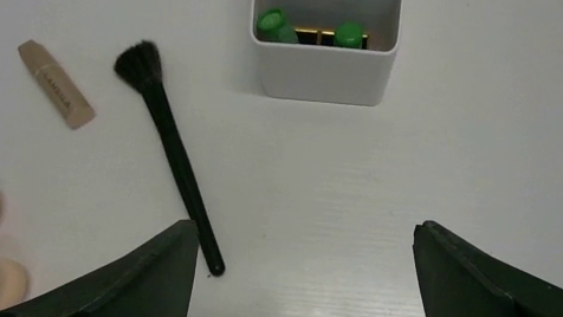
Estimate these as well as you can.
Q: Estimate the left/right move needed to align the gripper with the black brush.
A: left by 0.097 m
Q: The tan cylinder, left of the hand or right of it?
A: left
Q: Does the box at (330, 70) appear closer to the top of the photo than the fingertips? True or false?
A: true
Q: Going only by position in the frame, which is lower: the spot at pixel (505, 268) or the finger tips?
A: the spot at pixel (505, 268)
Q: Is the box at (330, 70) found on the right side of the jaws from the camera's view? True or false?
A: true
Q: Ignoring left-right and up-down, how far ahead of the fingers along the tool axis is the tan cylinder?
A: about 0.190 m
